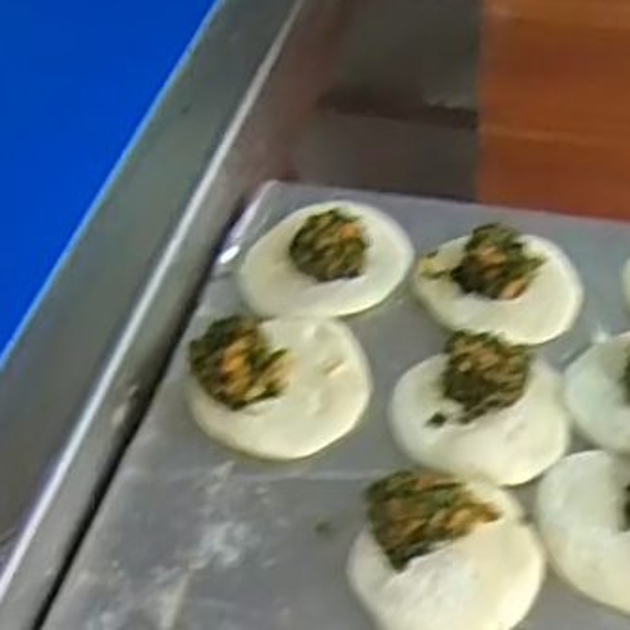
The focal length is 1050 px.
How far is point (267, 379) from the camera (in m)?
0.538
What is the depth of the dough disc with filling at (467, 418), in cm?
53.5
